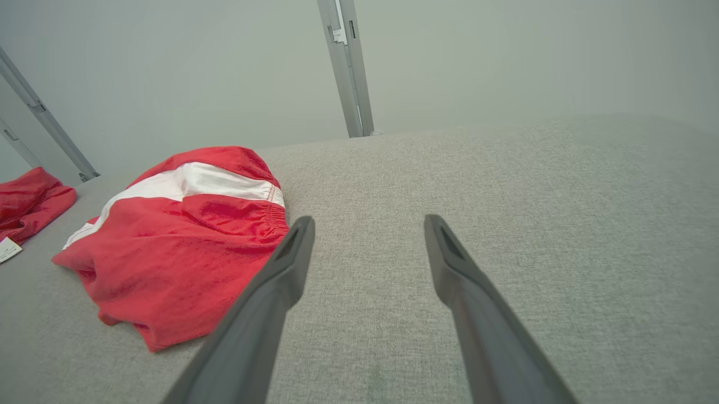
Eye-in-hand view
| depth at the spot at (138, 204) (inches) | 9 |
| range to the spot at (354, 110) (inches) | 26 |
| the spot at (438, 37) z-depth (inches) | 22 |
